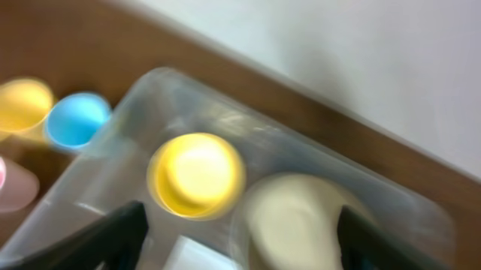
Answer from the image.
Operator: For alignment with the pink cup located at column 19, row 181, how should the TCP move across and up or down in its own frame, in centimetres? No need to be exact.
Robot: 28 left, 11 down
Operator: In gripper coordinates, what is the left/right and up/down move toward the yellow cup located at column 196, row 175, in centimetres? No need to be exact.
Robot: 6 left, 13 down
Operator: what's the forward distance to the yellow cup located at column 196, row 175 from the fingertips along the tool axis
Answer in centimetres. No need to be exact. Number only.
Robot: 23
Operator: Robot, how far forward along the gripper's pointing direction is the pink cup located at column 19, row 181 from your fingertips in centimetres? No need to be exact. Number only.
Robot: 18
